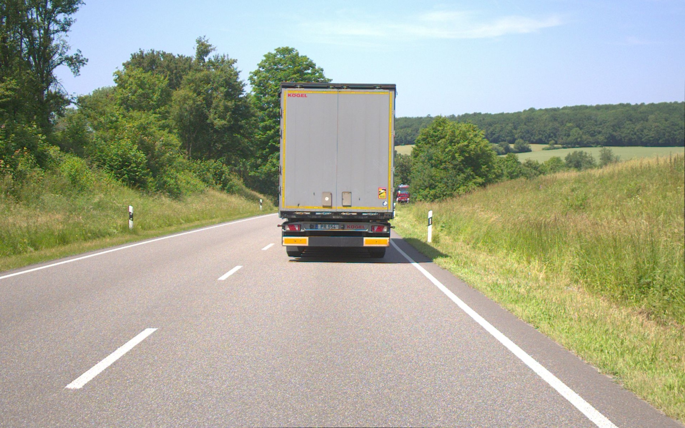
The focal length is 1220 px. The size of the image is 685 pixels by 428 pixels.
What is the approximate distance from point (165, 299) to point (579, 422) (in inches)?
395

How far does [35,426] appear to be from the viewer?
799 cm

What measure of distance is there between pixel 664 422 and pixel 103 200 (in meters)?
46.1

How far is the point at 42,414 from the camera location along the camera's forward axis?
8.33 meters

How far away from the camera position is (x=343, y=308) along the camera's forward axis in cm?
1634

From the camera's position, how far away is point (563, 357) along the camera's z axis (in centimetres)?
1153

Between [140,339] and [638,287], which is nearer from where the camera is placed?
[140,339]

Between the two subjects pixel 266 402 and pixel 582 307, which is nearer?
pixel 266 402

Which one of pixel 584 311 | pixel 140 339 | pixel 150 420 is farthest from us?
pixel 584 311

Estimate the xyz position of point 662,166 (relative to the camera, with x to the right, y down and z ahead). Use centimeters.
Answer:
(1170, -155, 4440)

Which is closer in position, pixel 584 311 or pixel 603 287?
pixel 584 311

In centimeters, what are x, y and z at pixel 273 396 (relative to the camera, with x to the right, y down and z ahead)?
(-50, 139, 916)

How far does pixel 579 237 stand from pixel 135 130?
58985 millimetres

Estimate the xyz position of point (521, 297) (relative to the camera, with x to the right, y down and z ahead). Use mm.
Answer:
(2545, 1233, 17157)

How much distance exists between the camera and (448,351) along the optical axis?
1197cm

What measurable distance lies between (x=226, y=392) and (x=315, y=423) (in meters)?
1.49

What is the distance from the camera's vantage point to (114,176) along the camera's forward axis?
62.4m

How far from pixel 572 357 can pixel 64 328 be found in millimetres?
5631

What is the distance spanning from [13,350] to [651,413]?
20.0ft

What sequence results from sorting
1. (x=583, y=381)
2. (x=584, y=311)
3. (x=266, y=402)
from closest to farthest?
(x=266, y=402) → (x=583, y=381) → (x=584, y=311)

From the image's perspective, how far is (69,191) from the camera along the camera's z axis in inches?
1982

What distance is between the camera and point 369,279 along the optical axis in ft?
71.7

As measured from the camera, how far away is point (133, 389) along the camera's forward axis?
9366 mm
